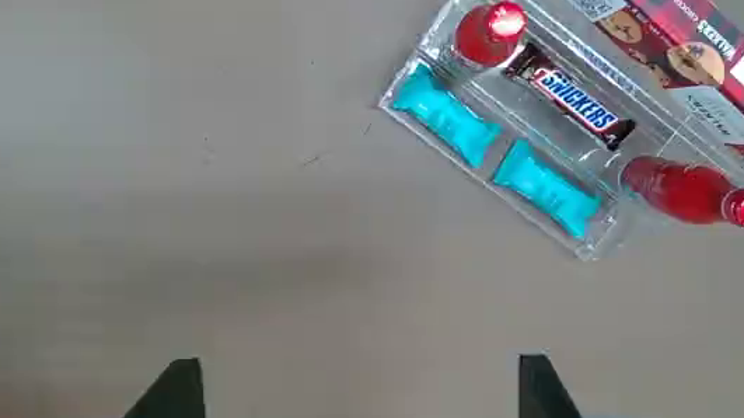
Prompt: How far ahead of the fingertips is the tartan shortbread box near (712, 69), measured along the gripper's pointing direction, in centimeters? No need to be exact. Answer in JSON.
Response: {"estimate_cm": 26}

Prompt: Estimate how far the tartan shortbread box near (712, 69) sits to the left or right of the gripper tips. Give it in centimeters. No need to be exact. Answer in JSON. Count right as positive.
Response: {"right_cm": 24}

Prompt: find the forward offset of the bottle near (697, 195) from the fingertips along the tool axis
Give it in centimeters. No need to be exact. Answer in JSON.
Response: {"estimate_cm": 28}

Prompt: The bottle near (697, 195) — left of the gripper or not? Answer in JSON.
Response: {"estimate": false}

